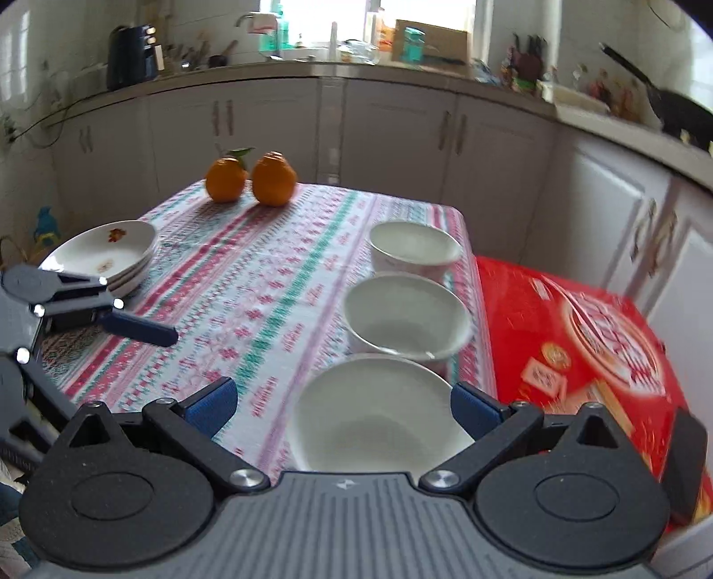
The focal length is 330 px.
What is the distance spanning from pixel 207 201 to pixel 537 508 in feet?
2.099

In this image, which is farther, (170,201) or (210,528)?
(170,201)

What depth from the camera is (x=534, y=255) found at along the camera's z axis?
106.5 cm

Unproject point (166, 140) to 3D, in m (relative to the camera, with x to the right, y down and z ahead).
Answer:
(-0.743, -0.688, 1.105)

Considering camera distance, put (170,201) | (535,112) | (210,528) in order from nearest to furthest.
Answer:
(210,528)
(170,201)
(535,112)

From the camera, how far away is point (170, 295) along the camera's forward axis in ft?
1.108

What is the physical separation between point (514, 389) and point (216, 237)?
0.426 m

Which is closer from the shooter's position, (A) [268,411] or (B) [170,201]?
(A) [268,411]

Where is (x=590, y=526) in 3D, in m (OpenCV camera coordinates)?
(0.041, 0.037, 0.034)

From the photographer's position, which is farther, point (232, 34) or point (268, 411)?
point (232, 34)

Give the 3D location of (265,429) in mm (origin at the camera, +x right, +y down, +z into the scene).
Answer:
(-59, 90, 226)

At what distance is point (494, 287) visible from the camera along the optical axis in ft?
1.359

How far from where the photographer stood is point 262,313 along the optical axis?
12.96 inches

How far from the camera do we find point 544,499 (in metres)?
0.045

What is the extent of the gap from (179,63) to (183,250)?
1.380 metres

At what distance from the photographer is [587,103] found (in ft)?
2.504

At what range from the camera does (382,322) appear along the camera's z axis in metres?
0.305

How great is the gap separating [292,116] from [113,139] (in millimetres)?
895

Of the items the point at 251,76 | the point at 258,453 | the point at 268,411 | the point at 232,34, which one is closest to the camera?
the point at 258,453

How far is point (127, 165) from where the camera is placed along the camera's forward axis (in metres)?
1.188

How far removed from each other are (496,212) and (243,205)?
3.088ft

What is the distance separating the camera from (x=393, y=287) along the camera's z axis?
0.303 m
